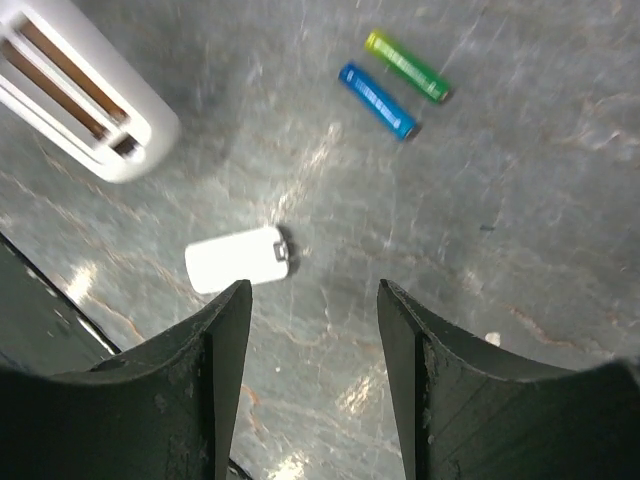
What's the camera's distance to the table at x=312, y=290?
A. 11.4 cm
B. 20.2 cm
B
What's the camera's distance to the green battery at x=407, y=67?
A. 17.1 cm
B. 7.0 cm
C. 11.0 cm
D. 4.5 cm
A
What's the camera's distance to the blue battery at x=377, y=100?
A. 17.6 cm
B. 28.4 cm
A
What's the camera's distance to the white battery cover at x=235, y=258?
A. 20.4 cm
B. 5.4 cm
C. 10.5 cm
A
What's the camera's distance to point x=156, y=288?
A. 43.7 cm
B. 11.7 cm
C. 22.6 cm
C
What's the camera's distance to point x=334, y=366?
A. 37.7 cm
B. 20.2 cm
B
